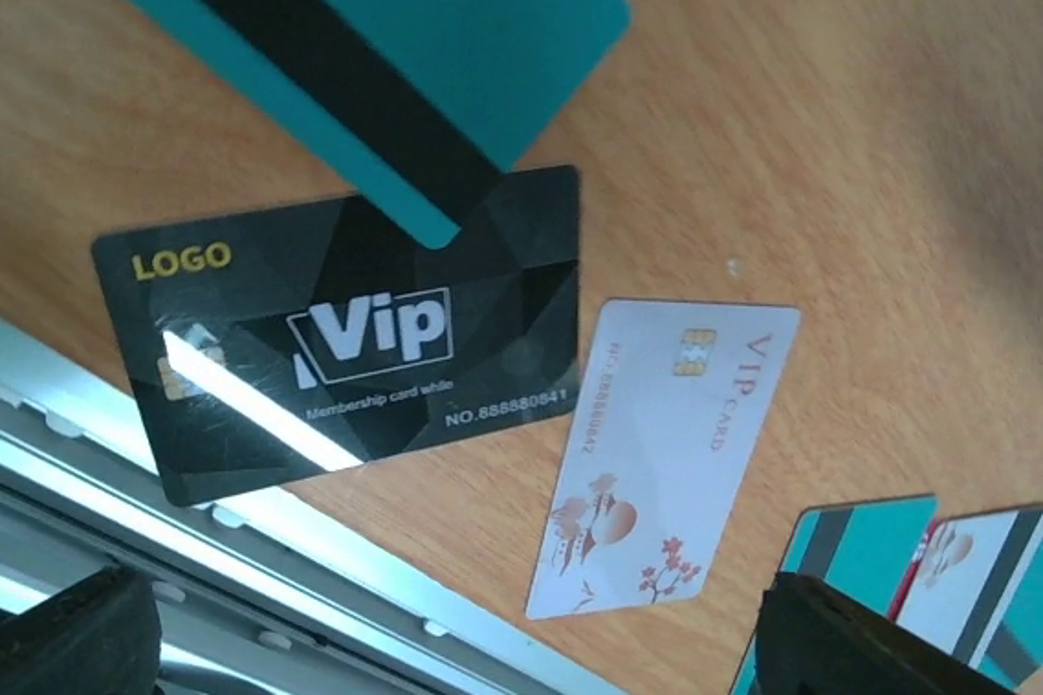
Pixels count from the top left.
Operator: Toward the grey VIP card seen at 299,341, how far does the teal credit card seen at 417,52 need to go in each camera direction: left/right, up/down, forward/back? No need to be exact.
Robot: 22 mm left, 46 mm down, 15 mm forward
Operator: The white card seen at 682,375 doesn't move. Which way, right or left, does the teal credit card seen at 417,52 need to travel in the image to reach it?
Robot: right
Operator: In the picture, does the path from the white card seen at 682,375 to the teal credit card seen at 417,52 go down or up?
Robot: up
